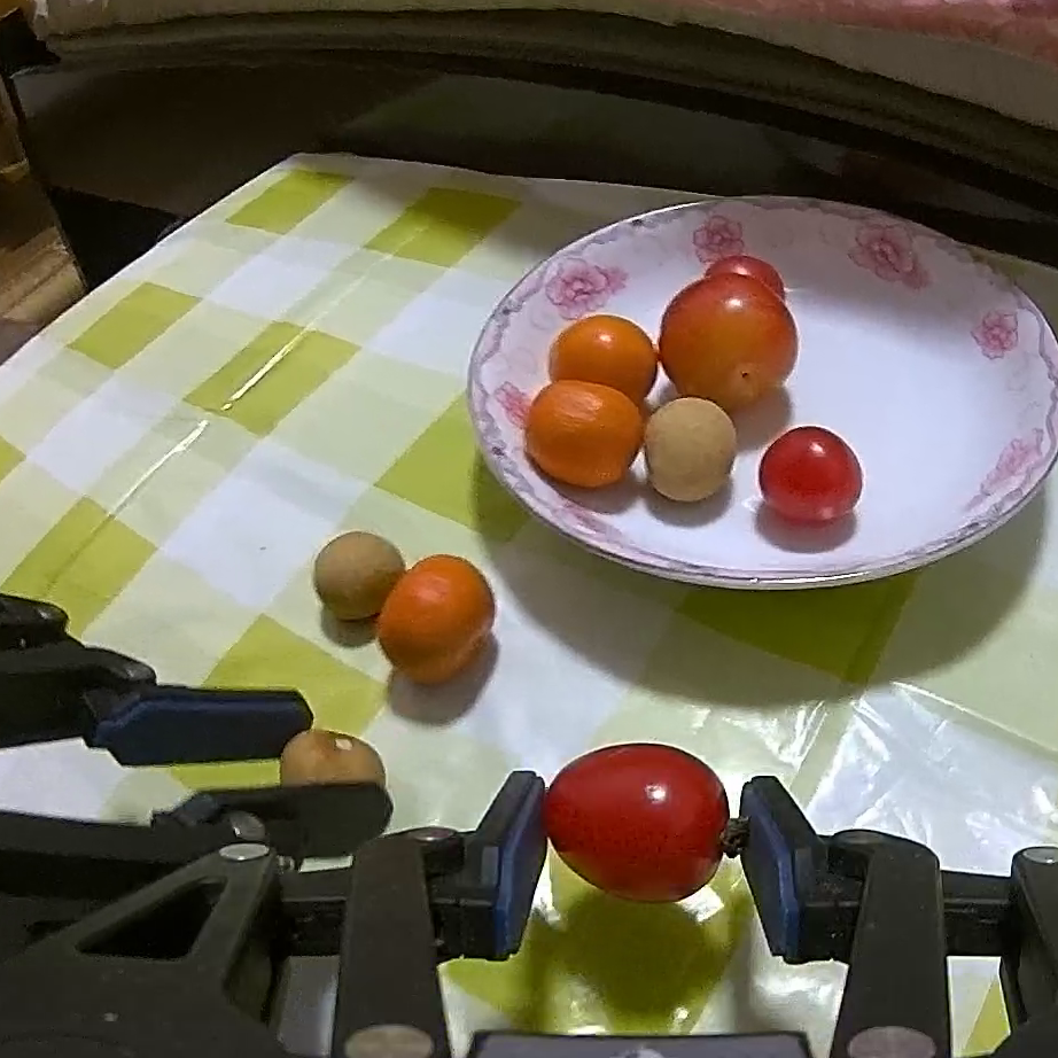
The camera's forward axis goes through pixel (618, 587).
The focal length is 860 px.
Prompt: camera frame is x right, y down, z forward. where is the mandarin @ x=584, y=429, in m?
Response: (-0.014, -0.045, 0.228)

